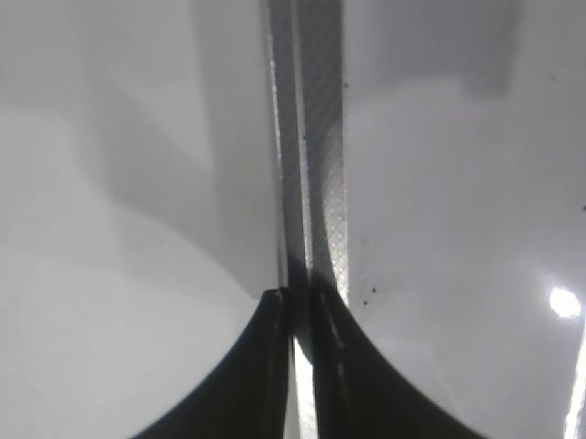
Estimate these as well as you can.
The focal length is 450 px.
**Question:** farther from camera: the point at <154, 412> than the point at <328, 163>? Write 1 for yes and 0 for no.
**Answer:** 1

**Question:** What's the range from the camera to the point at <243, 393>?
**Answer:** Looks like 0.072 metres.

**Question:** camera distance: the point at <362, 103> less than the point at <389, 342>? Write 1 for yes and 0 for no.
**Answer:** 1

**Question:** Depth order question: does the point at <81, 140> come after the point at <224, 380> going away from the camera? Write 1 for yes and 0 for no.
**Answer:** 1

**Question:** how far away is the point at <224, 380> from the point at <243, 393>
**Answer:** 0.005 metres or so.

